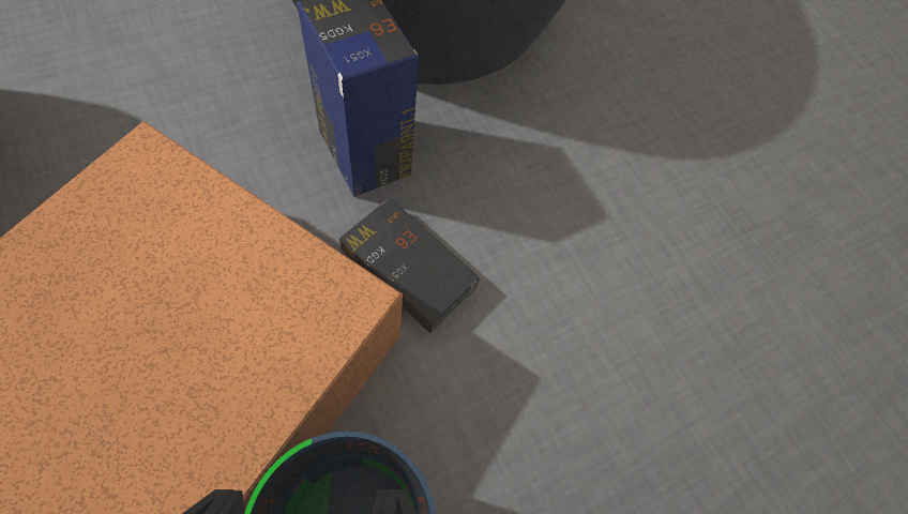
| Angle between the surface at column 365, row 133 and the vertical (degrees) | 0° |
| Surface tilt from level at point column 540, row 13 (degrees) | 78° |
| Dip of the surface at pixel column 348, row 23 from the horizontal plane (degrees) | 0° |
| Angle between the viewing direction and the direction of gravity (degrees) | 26° |
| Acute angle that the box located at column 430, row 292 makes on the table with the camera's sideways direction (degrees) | 43° |
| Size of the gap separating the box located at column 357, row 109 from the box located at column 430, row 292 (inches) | 0.5 in |
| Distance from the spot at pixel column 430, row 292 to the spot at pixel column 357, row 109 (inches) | 3.2 in |
